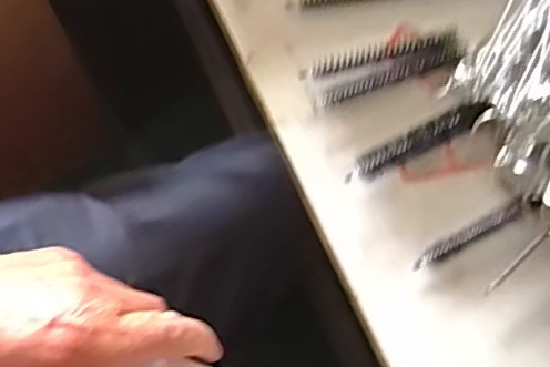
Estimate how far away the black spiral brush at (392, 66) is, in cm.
34.0
